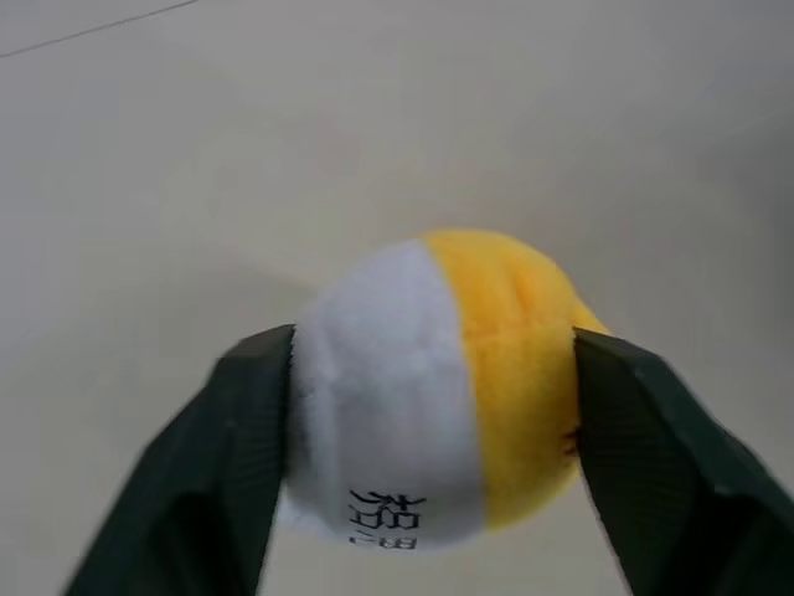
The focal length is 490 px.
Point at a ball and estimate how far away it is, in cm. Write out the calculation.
Location: (434, 415)
Edges: (292, 383), (576, 398)
Apparent size = sqrt((576 - 292)^2 + (398 - 383)^2) = 284 px
Real size ≈ 5.0 cm
Distance from the camera = focal length * real size / apparent size = 490 * 5.0 / 284 = 8.6 cm
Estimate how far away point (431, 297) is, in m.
0.085
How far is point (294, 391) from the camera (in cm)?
8.5
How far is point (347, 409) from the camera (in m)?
0.080
